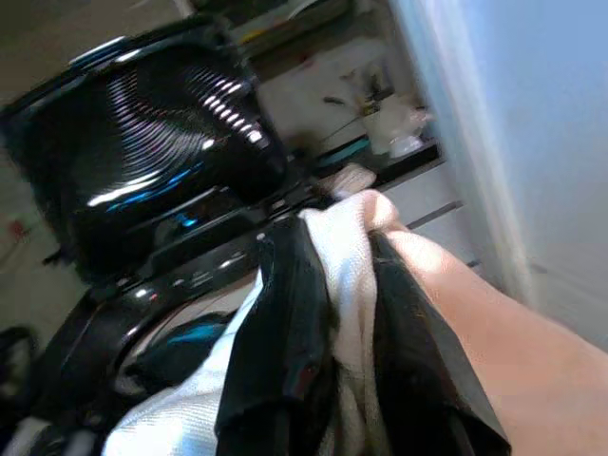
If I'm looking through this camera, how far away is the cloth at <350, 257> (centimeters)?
Its depth is about 7.3cm.
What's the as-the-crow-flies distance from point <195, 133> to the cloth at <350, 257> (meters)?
~0.697m
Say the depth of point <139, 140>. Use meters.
Approximately 0.711m.
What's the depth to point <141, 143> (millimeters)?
That's 711mm.
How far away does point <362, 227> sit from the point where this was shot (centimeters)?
I'd estimate 8.0cm.
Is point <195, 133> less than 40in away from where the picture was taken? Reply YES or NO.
YES
